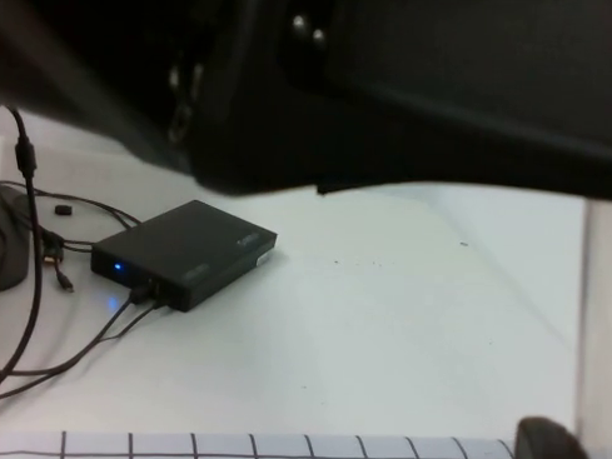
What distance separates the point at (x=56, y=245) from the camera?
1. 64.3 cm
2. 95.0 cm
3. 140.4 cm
1.
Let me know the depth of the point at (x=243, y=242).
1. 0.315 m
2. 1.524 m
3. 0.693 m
3.
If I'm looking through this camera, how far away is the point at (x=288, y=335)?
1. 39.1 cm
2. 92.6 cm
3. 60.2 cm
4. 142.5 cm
3.
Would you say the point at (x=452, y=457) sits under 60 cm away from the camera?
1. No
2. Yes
2.
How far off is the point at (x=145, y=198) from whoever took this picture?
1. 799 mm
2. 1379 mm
1.
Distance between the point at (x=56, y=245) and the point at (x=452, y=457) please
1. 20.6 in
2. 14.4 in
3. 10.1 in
2.
